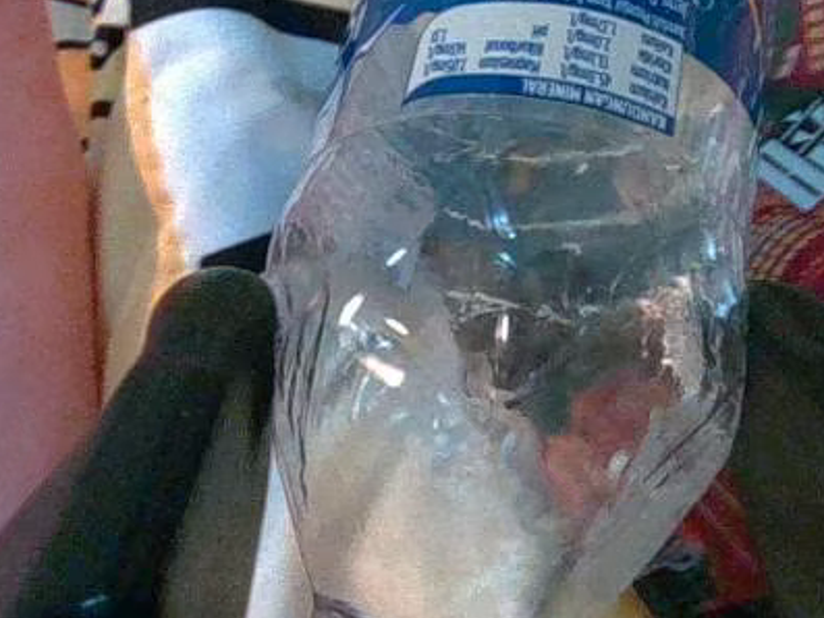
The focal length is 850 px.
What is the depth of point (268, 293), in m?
0.10
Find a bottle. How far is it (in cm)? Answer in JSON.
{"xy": [519, 258], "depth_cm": 8.7}
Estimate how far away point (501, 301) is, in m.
0.09
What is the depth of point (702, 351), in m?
0.09
